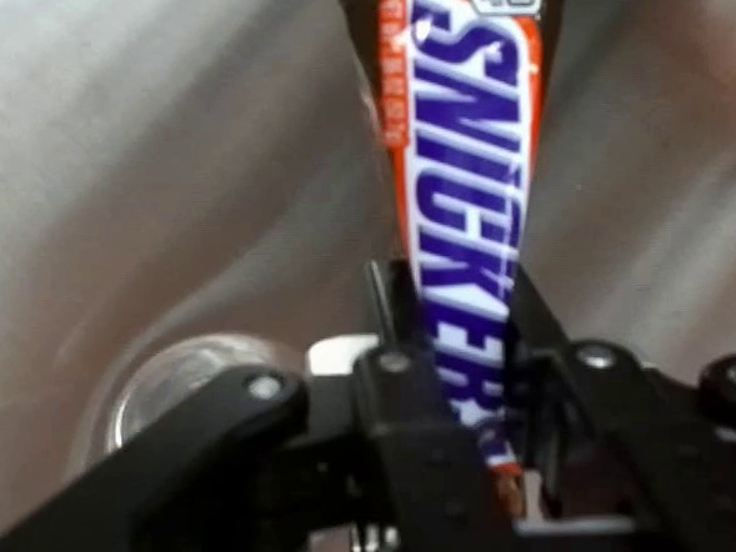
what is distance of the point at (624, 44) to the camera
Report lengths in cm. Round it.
23 centimetres, roughly.
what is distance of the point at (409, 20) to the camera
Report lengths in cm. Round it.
15 centimetres, roughly.
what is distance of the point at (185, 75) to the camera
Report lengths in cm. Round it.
22 centimetres, roughly.
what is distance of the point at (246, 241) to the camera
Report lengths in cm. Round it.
23 centimetres, roughly.
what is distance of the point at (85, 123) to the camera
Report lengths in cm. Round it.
22 centimetres, roughly.
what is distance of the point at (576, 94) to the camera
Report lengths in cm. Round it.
23 centimetres, roughly.
